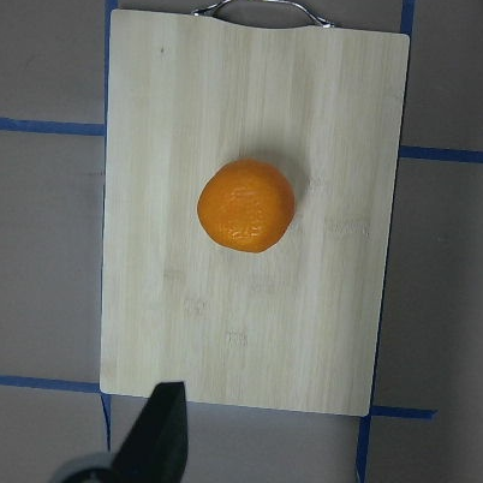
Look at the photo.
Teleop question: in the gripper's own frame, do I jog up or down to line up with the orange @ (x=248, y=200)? For pointing at the orange @ (x=248, y=200), the required vertical shift in the end effector's frame is up.
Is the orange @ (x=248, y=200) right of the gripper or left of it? For alignment with the orange @ (x=248, y=200), the direction of travel is left.
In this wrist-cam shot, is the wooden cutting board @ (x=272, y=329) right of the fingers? No
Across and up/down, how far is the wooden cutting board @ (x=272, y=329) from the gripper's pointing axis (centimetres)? The sideways and vertical offset from the gripper's axis to the wooden cutting board @ (x=272, y=329) is 4.6 cm left and 9.4 cm down.
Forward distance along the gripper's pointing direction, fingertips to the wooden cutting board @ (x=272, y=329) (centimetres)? Projected onto the approach axis, the distance from the fingertips to the wooden cutting board @ (x=272, y=329) comes to 31.6 cm.
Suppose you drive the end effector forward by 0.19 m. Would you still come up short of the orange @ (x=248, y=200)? Yes
